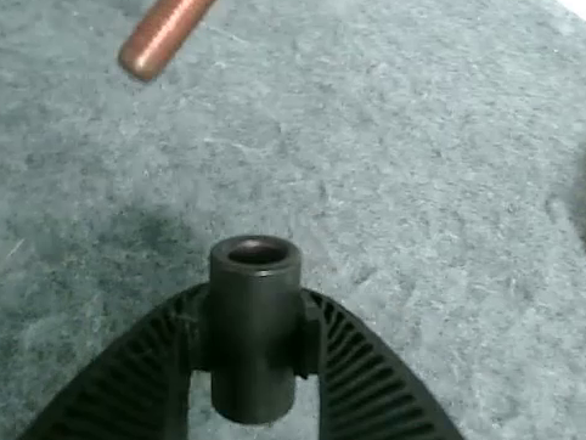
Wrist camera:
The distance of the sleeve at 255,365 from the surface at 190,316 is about 17 millimetres.
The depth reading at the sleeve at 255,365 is 116 millimetres.
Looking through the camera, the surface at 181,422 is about 100 millimetres away.
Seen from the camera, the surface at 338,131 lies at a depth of 259 millimetres.
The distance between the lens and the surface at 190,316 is 113 millimetres.
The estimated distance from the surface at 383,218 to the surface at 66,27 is 163 millimetres.
